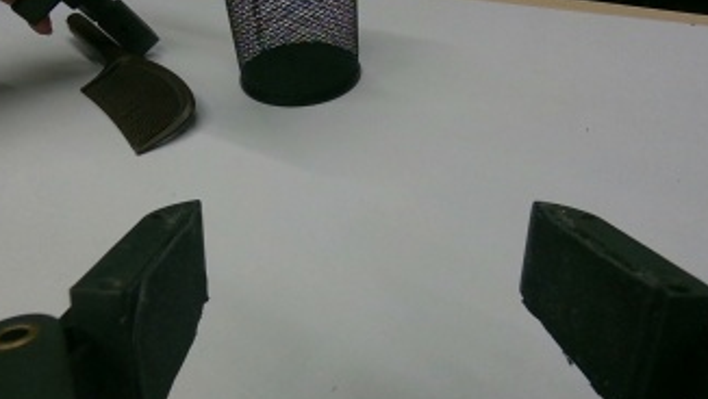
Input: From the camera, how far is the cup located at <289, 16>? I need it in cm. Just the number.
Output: 26.0
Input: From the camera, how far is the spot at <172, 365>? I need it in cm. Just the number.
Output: 7.7
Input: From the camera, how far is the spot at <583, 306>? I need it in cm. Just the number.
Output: 8.2
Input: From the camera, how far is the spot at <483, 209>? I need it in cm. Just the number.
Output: 22.6
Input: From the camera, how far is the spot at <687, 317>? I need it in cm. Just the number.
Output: 6.7
